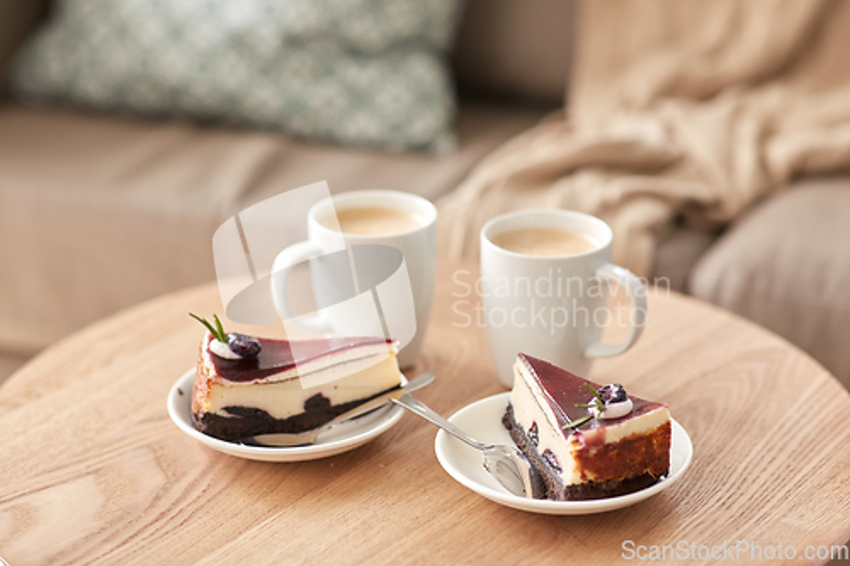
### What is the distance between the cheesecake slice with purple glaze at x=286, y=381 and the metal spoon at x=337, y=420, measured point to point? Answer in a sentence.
distance from the cheesecake slice with purple glaze at x=286, y=381 to the metal spoon at x=337, y=420 is roughly 43 mm

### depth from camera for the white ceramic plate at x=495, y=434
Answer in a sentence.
Looking through the camera, the white ceramic plate at x=495, y=434 is about 773 mm away.

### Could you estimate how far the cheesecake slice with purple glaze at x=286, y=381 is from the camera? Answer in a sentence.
In this image, the depth of the cheesecake slice with purple glaze at x=286, y=381 is roughly 761 mm.

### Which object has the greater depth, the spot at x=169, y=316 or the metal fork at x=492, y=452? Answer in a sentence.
Seen from the camera, of the spot at x=169, y=316 and the metal fork at x=492, y=452 the further one is the spot at x=169, y=316.

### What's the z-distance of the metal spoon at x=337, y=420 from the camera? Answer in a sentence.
The z-distance from the camera to the metal spoon at x=337, y=420 is 780 mm.

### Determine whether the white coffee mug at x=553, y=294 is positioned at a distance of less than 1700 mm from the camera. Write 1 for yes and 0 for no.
1

